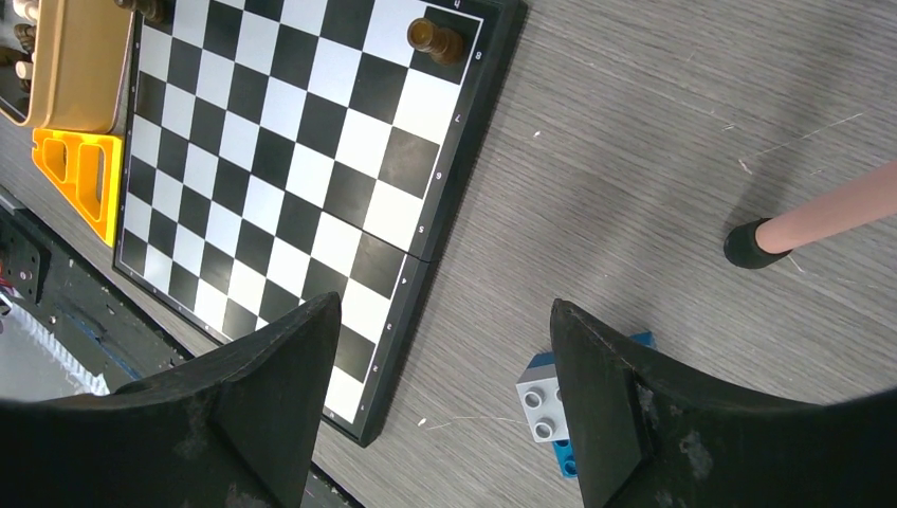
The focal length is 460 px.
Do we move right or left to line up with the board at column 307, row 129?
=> Left
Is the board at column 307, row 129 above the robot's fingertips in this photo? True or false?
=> True
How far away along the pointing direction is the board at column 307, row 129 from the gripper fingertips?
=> 155 mm
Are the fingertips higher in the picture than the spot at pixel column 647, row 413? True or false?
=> True
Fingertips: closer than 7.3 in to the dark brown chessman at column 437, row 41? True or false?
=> True
